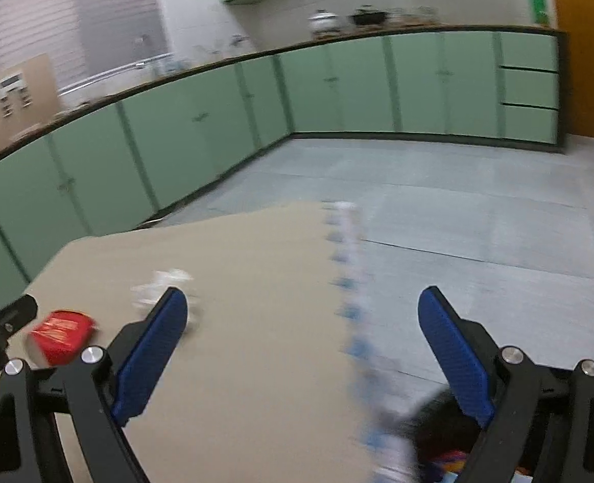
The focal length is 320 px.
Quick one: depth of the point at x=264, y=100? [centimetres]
The depth is 216.9 cm.
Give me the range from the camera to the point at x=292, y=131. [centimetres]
Maybe 249.2 cm.
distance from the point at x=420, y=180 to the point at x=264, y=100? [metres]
About 1.342 m.
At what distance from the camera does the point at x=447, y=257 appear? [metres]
Approximately 0.992 m.
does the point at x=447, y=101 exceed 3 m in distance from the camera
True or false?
False
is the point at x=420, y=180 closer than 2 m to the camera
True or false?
True
